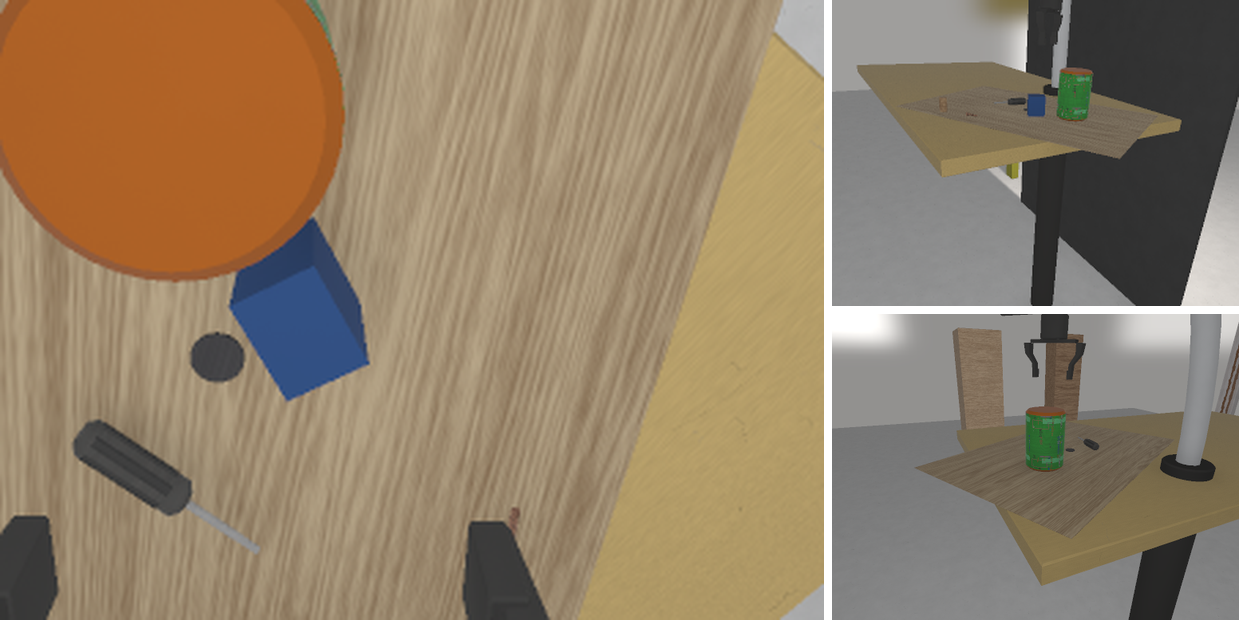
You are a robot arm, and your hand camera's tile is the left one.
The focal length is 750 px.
How far does the camera sit from the block at pixel 302,313 (centimeters)?
=> 23.4
Is it the case that the can at pixel 165,99 lies farther from the camera than the coin at pixel 218,358?
=> No
delta depth the spot at 715,494 vs the screwdriver at pixel 144,475 (centimeters)?
=> 5.8
Can you tell how far the spot at 721,563 is from the camera (centimeters)?
=> 36.5
Give the depth of the spot at 218,89 relative to the camera. (in centimeters)
=> 14.1
which one is more distant the spot at 165,23 or the spot at 822,458
=> spot at 822,458
In the actual world, the screwdriver at pixel 144,475 is how far from the can at pixel 165,99 (centimeters)?
=> 19.1
What's the distance to the spot at 567,187 from the camera position (centimeters)?
=> 27.7
